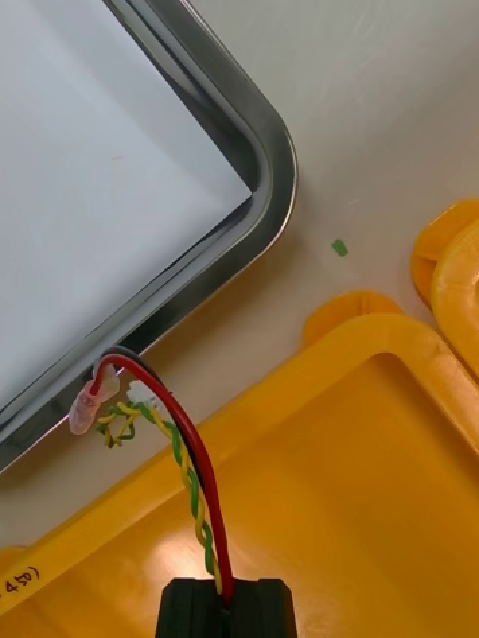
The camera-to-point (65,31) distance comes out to 226 mm.
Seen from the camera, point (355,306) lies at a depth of 246 mm.
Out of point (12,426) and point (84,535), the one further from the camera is point (12,426).
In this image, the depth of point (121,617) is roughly 317 mm.
